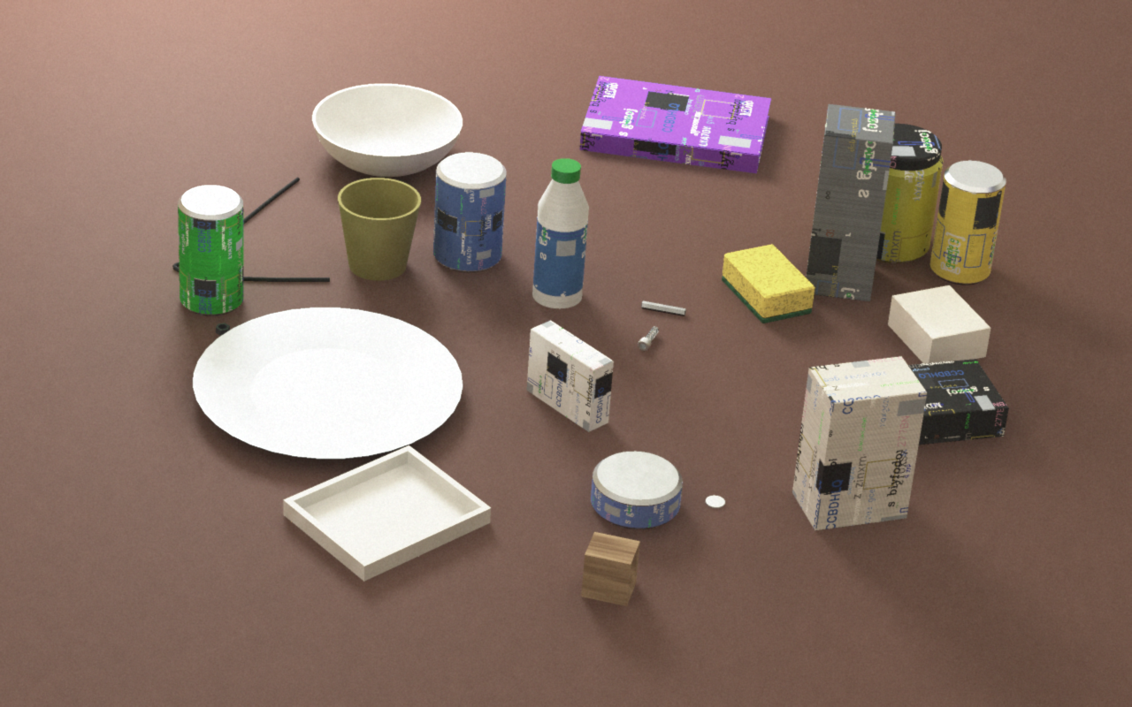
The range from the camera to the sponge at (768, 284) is 2.87m.
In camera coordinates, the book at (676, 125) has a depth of 3.17m.
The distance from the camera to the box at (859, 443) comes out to 2.52m.
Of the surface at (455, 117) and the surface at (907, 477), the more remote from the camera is the surface at (455, 117).
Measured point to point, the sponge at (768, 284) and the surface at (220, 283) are 0.57m apart.
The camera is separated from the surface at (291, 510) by 2.52m.
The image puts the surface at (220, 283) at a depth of 2.79m.
